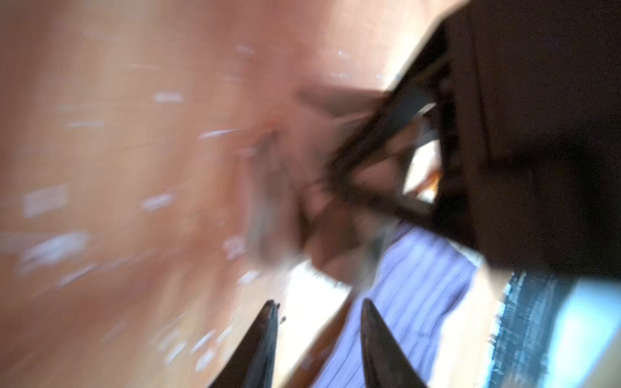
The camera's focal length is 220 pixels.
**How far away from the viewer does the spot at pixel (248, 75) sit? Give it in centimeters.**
Around 12.6 centimeters.

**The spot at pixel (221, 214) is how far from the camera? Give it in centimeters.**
Around 12.6 centimeters.

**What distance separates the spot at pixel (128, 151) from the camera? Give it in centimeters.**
Around 10.9 centimeters.

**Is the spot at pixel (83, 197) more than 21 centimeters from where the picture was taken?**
No.

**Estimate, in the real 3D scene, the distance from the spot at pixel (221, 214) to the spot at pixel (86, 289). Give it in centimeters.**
Around 7.0 centimeters.

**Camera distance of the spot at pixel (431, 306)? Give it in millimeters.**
Around 174 millimeters.

